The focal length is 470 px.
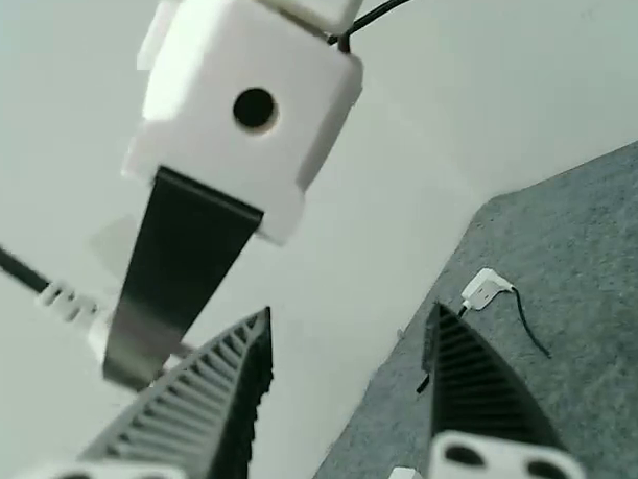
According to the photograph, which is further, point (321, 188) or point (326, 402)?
point (321, 188)

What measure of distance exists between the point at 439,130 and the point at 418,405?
49.6 centimetres

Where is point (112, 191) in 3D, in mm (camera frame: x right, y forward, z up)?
(-244, 558, 57)

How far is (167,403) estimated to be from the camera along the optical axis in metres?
0.088

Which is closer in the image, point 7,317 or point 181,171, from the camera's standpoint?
point 181,171

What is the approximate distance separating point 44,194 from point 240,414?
524 millimetres

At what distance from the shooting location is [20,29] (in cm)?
55.6

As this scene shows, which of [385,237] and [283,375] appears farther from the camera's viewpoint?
[385,237]

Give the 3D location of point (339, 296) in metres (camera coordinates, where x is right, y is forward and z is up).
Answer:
(0.030, 0.673, -0.082)

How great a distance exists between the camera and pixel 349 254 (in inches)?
27.72

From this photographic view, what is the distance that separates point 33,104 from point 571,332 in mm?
625

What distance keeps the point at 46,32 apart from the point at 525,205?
70.4 centimetres

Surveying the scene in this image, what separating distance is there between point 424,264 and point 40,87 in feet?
1.911

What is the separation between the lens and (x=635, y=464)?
1.023 feet

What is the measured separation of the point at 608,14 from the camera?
0.609 meters

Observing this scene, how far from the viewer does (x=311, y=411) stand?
0.600 meters

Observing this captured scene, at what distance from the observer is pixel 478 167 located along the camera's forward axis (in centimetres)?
84.2

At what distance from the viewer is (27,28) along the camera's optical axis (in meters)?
0.561

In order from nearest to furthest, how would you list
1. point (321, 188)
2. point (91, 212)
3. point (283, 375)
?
point (91, 212), point (283, 375), point (321, 188)

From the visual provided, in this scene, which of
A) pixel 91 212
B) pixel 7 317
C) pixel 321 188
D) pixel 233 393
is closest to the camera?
pixel 233 393

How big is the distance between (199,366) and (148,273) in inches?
1.27

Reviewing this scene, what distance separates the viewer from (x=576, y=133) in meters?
0.721

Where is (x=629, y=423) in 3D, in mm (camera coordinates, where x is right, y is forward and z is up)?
(223, 338, -132)
